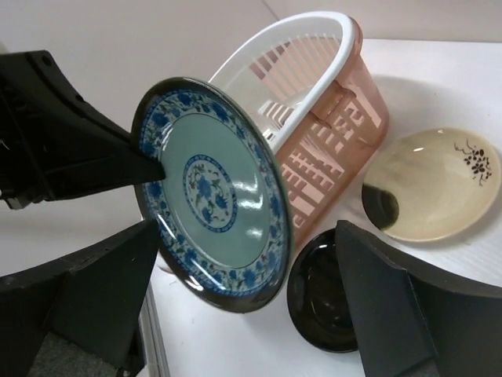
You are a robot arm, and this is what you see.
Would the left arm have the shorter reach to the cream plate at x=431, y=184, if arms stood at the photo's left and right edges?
no
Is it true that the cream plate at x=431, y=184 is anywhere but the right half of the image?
no
